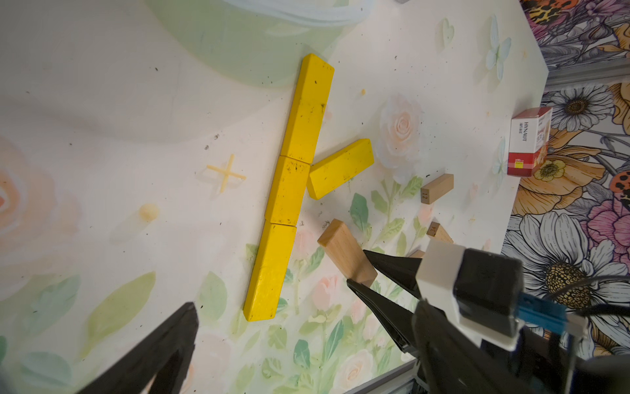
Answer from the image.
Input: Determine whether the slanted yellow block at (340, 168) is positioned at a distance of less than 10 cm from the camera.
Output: no
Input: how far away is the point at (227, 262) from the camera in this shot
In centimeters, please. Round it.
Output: 20
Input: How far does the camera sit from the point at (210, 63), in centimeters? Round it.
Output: 17
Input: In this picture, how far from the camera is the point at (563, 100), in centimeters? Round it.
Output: 63
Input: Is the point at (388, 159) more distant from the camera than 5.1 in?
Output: yes
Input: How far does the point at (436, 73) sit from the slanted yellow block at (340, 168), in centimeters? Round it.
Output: 23
